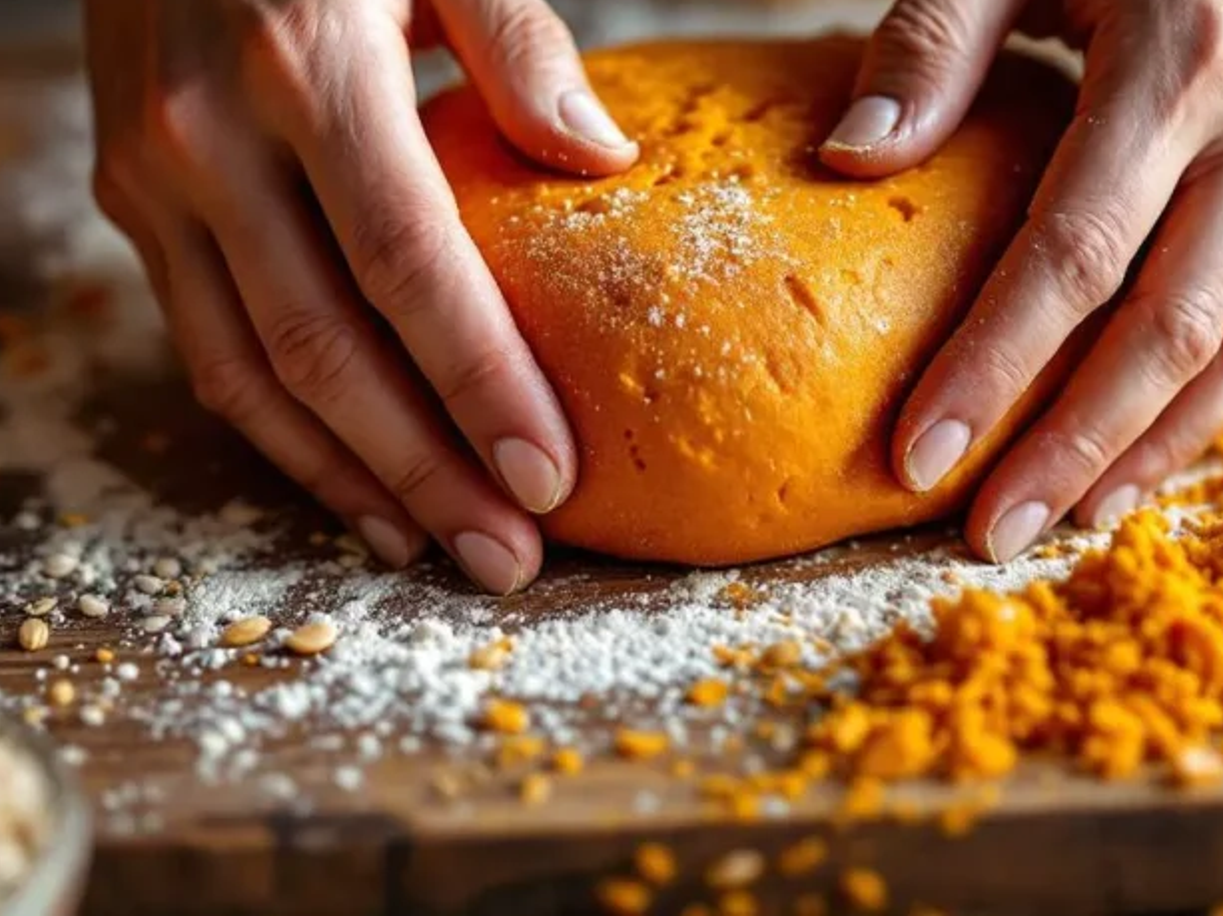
Prompt: How far does the camera sit from the kneaded dough?
Response: I'd say 491mm.

Prompt: I need to know: is the surface at (4, 663) over 250mm from the camera? (yes/no)
Response: Yes.

Prompt: what is distance between the surface at (719, 78) and the kneaded dough located at (749, 288)
Response: Close to 66mm.

Prompt: How far away does the surface at (332, 555) sit from the point where this was shot?
Response: That's 517mm.

